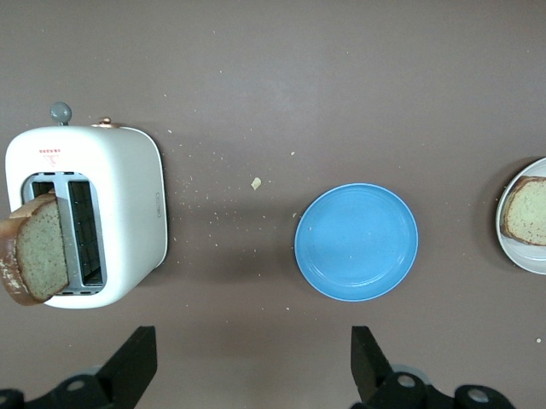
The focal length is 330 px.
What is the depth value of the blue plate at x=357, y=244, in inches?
Around 21.7in.

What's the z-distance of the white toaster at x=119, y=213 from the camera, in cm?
It's 38.9cm away.

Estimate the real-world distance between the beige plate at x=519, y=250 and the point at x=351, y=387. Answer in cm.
Roughly 37.9cm.

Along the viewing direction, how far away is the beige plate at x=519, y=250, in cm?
Roughly 54.6cm.

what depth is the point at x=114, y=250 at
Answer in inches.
It's about 15.4in away.

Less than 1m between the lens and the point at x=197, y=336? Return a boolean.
true

